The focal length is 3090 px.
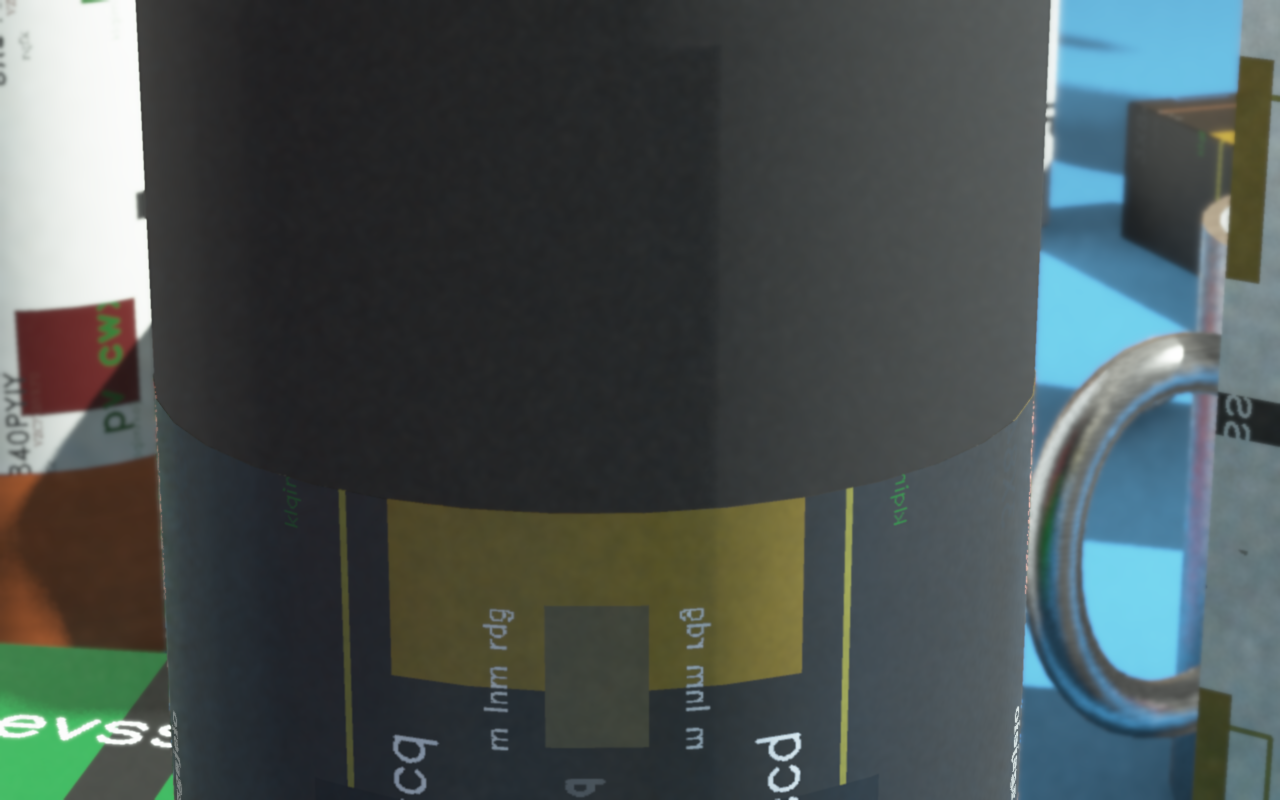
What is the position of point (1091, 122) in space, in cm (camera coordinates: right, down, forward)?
(14.8, -9.1, 101.3)

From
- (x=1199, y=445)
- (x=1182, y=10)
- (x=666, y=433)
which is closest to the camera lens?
(x=666, y=433)

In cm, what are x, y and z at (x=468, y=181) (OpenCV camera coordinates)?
(-1.3, -1.6, 22.5)

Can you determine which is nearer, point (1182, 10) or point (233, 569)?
point (233, 569)

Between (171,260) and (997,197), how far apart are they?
0.216 ft

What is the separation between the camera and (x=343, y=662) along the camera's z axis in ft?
0.794

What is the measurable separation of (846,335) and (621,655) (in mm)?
30

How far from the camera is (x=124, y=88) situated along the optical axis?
1.821ft

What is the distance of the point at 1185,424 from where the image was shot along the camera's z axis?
720 mm

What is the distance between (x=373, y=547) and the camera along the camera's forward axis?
0.237 m

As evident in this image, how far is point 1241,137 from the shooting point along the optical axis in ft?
1.352

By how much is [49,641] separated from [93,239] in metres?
0.078

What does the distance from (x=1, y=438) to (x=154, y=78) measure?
33.2 centimetres

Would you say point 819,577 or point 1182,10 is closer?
point 819,577

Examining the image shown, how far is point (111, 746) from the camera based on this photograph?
0.403 m

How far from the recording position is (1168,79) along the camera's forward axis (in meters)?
1.076

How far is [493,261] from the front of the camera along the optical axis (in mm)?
227

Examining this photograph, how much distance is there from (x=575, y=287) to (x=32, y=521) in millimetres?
362

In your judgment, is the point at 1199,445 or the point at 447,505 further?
the point at 1199,445

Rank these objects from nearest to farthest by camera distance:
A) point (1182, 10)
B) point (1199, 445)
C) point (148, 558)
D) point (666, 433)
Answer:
point (666, 433) → point (1199, 445) → point (148, 558) → point (1182, 10)

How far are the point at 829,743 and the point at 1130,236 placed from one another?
64.2 cm

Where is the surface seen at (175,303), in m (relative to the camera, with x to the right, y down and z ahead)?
(-0.037, -0.008, 0.248)

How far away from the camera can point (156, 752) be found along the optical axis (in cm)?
40.1
